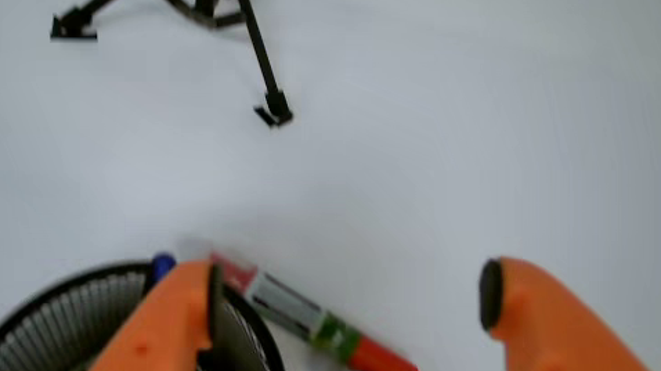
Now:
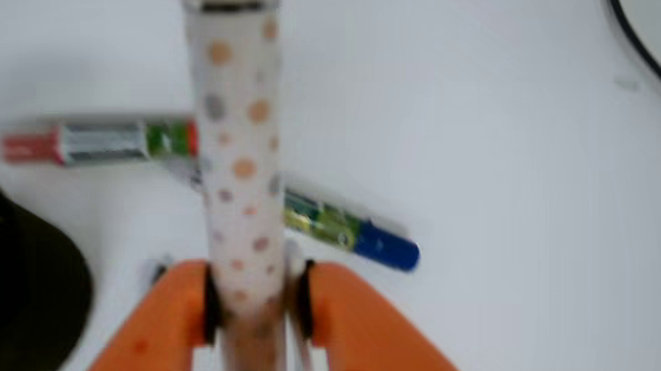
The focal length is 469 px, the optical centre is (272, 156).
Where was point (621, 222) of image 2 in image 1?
out of view
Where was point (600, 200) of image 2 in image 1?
out of view
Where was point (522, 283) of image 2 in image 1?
out of view
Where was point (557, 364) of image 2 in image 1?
out of view
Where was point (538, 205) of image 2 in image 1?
out of view
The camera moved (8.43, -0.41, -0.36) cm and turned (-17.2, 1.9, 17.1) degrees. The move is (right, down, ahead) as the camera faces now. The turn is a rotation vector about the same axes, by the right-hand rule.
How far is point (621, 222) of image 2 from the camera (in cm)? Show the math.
Match in image 1: out of view, so can't triangulate
Depth by eye ≈ 29.4 cm
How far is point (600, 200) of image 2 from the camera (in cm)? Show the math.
Match in image 1: out of view, so can't triangulate
Depth by eye ≈ 29.7 cm
